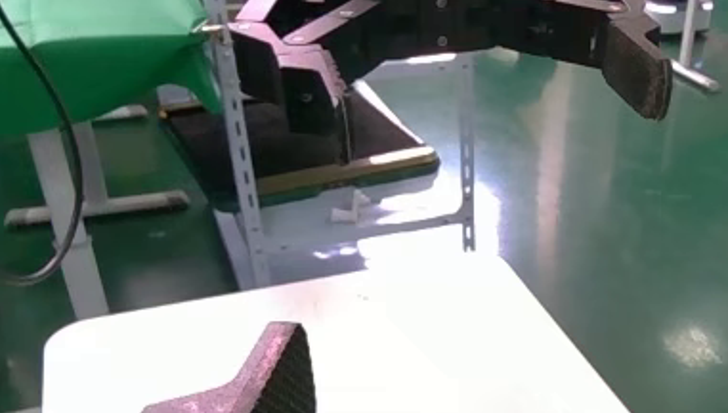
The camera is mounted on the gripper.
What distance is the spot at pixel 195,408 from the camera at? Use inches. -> approx. 4.8 inches
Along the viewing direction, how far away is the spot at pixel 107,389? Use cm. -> approx. 85.1 centimeters
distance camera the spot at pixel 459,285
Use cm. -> approx. 98.0 centimeters
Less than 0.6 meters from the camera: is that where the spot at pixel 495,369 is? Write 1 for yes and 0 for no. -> 0
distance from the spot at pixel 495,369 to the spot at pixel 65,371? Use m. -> approx. 0.427 meters
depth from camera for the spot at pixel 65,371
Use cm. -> approx. 88.3 centimeters
